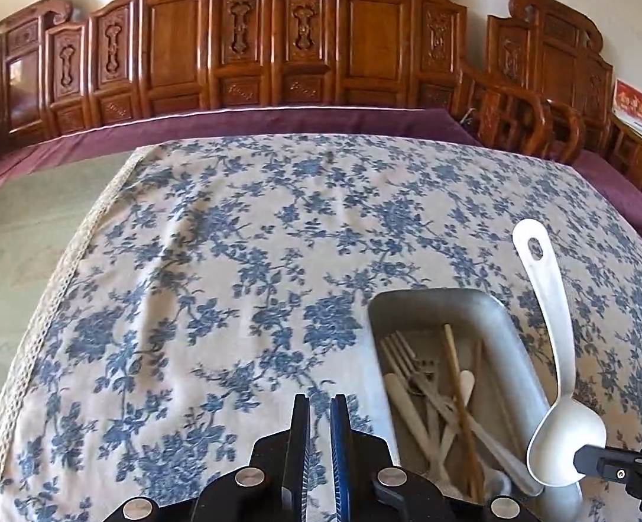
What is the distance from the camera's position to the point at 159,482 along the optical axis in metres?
0.20

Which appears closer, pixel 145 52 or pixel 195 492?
pixel 195 492

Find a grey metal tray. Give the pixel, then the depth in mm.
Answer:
[494,339], 287 mm

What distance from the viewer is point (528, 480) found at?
7.88 inches

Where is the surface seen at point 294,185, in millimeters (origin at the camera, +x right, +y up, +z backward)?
(-38, 109, -515)

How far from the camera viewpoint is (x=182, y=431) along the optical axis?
23.5cm

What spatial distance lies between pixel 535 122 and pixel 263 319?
0.86m

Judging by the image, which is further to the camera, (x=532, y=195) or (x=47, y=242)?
(x=532, y=195)

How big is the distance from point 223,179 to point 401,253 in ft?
0.94

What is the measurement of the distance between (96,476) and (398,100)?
1.36 metres

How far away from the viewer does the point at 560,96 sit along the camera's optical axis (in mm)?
1209

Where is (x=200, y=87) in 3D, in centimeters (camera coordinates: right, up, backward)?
(-42.4, 63.9, -115.7)

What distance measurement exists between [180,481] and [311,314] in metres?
0.18

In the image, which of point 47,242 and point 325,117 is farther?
point 325,117

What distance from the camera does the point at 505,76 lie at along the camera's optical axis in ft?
3.90

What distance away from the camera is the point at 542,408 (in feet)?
0.69

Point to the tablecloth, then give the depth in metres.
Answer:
(263, 244), 0.402 metres

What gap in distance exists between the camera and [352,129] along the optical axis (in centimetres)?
102.6

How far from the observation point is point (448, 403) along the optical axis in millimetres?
254
